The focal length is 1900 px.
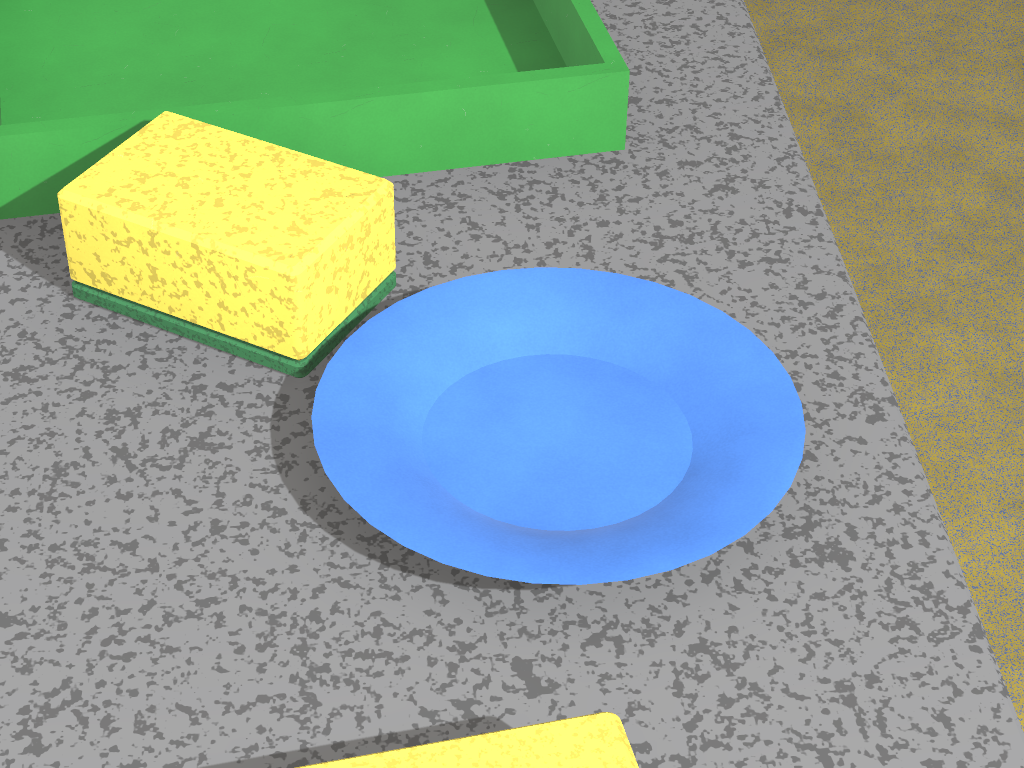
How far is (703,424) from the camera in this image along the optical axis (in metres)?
0.550

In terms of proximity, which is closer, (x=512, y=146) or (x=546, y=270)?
(x=546, y=270)

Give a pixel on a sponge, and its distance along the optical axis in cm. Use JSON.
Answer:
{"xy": [231, 241], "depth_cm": 55.8}

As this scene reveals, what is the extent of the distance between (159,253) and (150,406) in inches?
1.84

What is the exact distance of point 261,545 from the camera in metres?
0.517

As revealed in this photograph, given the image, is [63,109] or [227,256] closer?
[227,256]

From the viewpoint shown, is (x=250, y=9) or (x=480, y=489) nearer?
(x=480, y=489)

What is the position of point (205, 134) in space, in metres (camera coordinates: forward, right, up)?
(0.604, -0.098, 0.079)

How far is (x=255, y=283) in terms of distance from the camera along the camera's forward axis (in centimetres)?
55.7

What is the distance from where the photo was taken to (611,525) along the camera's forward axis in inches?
20.42

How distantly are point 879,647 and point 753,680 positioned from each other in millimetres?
36

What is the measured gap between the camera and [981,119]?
231.6 centimetres

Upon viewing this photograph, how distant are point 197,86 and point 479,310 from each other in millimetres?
182

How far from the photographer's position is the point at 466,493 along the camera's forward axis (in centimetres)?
52.9

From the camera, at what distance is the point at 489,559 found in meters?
0.495

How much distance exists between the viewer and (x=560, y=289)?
0.589 meters

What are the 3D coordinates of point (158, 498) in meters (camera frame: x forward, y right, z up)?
(0.531, -0.099, -0.032)

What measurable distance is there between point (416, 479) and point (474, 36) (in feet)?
0.862
